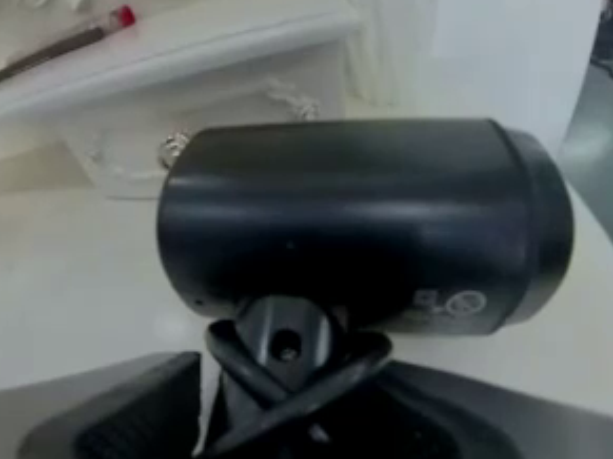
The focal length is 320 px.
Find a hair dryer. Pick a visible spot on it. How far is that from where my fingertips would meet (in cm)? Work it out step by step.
Where the fingertips would meet: at (254, 342), depth: about 10.7 cm
Hair dryer: at (365, 224), depth: about 8.2 cm
Forward = object depth - fingertip depth = 8.2 - 10.7 = -2.5 cm
Right of the fingertips: about 3.1 cm
Down from the fingertips: about -4.5 cm
Distance = sqrt(forward^2 + right^2 + down^2) = sqrt((-2.5)^2 + 3.1^2 + (-4.5)^2) = 6.0 cm
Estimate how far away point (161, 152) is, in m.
0.17
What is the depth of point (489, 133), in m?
0.09
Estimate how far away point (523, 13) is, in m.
0.23
